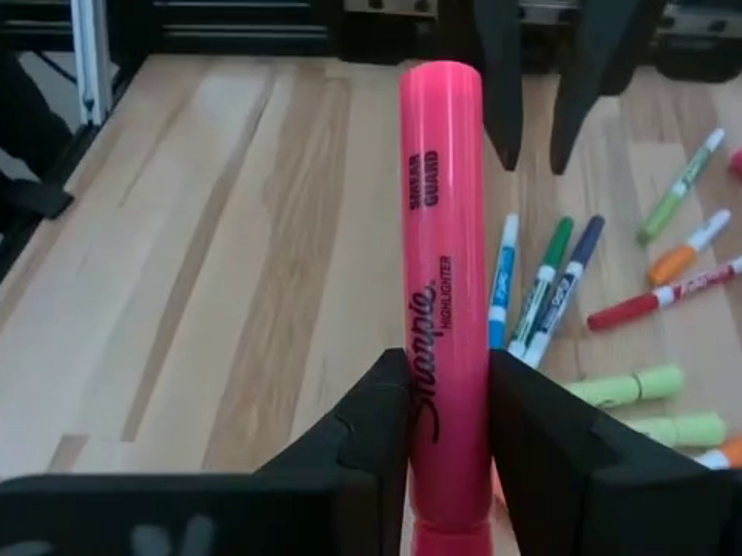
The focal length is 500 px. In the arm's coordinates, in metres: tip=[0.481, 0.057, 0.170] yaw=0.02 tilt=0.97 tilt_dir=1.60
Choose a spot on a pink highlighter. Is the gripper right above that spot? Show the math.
Pink highlighter: at (442, 246)
Where the gripper would land: (447, 364)
Gap right in the image ~ -0.002 m
Gap up in the image ~ 0.015 m
Image right, in the arm's axes = (cos(yaw), sin(yaw)) = (cos(0.02), sin(0.02)) = (1.000, 0.020)
Image up, in the arm's axes = (-sin(yaw), cos(yaw)) = (-0.020, 1.000)
Move = gap right * image right + gap up * image up = -0.002 * (1.000, 0.020) + 0.015 * (-0.020, 1.000) = (-0.002, 0.015) m
New position = tip + move = (0.481, 0.057) + (-0.002, 0.015) = (0.479, 0.072) m
Length of the move = sqrt((-0.002)**2 + 0.015**2) = 0.015 m
Lined up (within 0.02 m)? 0.015 < 0.02, so yes
